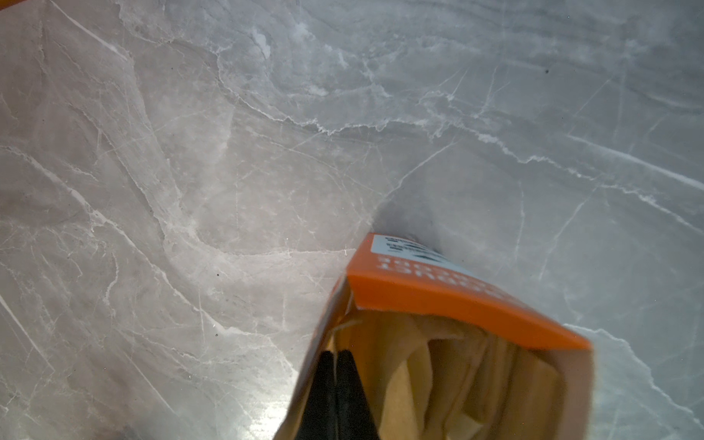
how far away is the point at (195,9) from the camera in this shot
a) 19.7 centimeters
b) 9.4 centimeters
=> a)
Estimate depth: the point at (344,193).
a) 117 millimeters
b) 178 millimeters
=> b)
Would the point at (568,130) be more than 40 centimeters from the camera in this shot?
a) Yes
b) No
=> b)
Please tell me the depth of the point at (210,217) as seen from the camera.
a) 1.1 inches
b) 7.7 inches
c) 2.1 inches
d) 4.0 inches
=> b)
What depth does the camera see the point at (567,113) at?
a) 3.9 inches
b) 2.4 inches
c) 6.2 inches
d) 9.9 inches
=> c)
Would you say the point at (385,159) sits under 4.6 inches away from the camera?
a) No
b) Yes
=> a)
